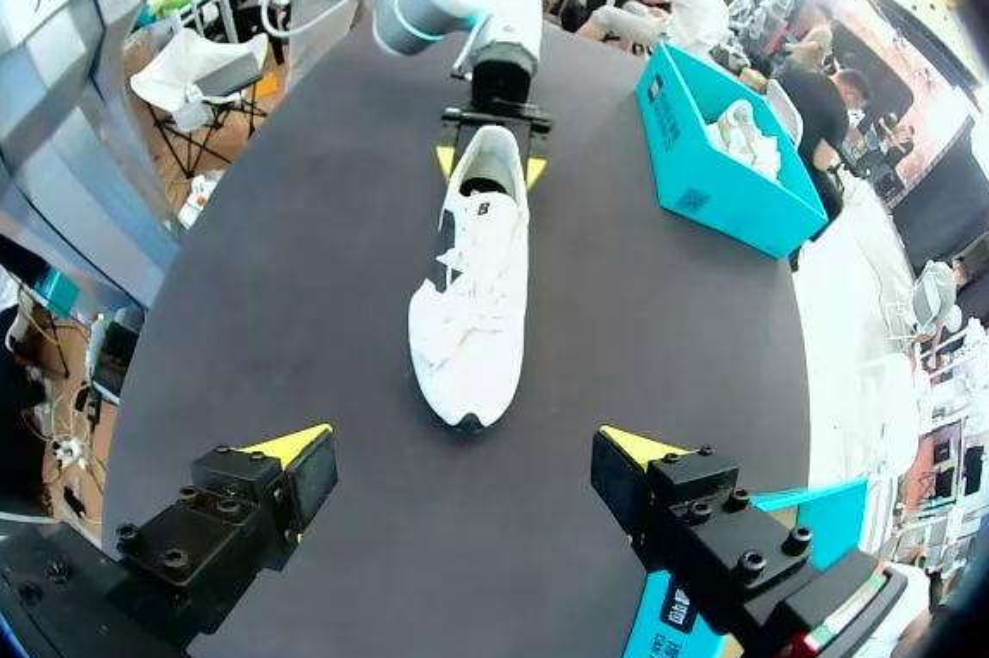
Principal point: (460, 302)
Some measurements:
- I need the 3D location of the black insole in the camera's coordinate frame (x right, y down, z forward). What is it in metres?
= (0.003, -0.123, 0.365)
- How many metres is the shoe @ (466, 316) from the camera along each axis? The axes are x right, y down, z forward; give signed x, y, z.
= (0.000, 0.012, 0.296)
